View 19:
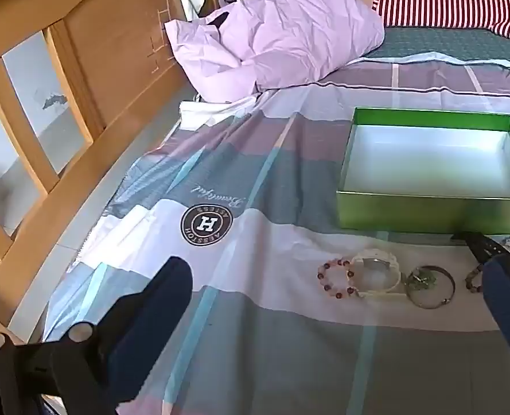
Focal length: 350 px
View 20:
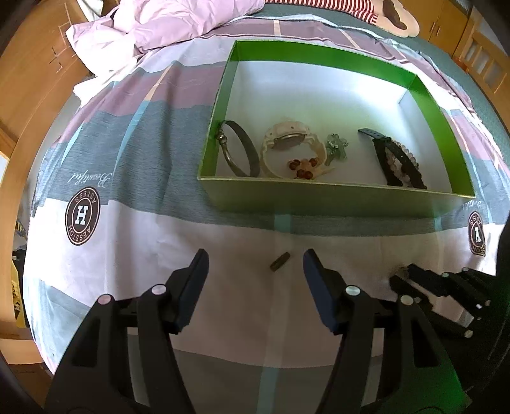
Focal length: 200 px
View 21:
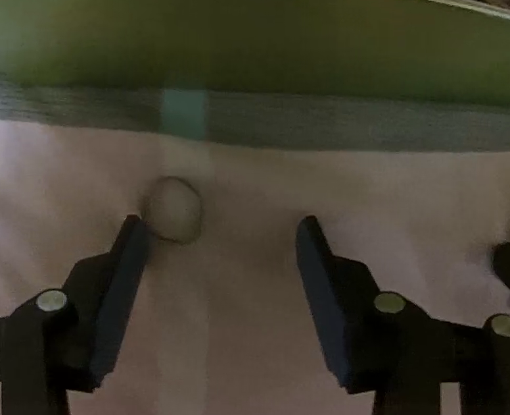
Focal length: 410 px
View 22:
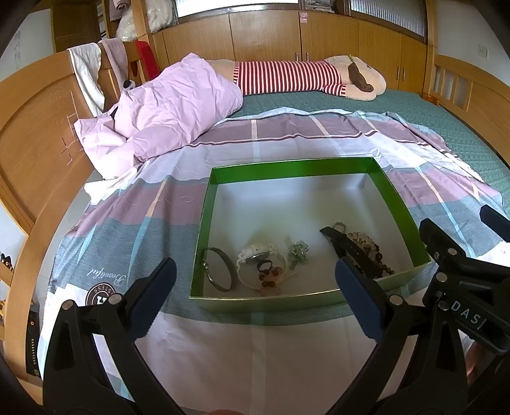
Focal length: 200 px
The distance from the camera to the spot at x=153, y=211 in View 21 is 12.7 cm.
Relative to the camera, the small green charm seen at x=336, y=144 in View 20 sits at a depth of 19.4 cm.
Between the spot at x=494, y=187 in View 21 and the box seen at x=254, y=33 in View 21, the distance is 13.0 cm.
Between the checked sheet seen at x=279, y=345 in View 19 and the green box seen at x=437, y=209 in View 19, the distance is 25.8 cm.
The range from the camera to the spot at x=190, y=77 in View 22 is 54.5 cm.
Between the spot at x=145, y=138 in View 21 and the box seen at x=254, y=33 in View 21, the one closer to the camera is the box seen at x=254, y=33 in View 21.
